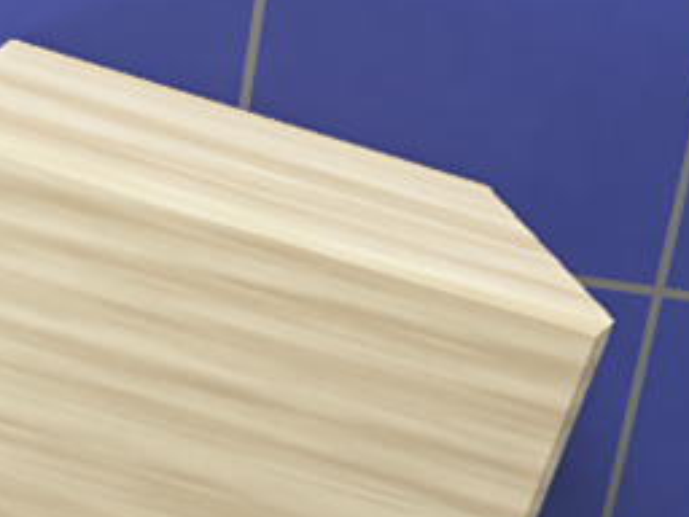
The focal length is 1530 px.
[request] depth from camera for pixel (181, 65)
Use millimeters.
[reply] 188 millimeters
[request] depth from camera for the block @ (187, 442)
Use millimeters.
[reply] 131 millimeters
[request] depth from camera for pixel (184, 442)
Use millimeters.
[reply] 131 millimeters
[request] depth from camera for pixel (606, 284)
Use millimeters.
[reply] 199 millimeters
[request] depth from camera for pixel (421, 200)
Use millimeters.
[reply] 164 millimeters
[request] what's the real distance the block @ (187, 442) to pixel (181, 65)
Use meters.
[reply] 0.070 meters
